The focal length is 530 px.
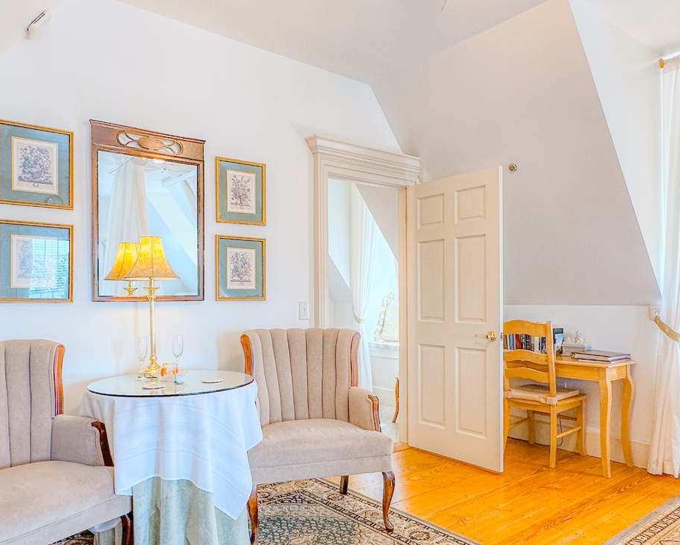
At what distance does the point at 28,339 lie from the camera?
2.41 meters

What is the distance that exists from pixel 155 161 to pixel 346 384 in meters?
1.65

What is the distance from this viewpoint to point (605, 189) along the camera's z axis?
3476 millimetres

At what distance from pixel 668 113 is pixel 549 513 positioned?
2656mm

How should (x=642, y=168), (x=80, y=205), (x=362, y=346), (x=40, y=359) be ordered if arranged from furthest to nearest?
(x=362, y=346)
(x=642, y=168)
(x=80, y=205)
(x=40, y=359)

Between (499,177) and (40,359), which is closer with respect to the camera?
(40,359)

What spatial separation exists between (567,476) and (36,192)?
3.57 m

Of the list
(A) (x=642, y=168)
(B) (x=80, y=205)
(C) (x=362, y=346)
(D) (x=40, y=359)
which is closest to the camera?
(D) (x=40, y=359)

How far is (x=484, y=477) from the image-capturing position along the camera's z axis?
345 cm

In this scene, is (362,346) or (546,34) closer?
(546,34)

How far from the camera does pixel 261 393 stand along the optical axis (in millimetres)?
2872

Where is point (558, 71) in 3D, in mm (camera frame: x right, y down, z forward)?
(1259, -1162, 3212)

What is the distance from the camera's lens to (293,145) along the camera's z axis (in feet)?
11.7

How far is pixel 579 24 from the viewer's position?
297cm

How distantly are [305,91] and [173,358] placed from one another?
201cm

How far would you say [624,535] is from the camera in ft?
8.48

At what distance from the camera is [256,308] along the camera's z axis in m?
3.32

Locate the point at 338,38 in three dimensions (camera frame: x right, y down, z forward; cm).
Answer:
(-2, -144, 334)

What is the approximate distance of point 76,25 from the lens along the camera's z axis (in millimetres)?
2703

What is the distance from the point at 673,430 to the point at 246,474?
284 centimetres

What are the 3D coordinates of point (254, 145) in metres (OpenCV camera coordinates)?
(-0.55, -0.81, 3.38)

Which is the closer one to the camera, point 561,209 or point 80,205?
point 80,205

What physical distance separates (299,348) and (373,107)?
2.07 meters
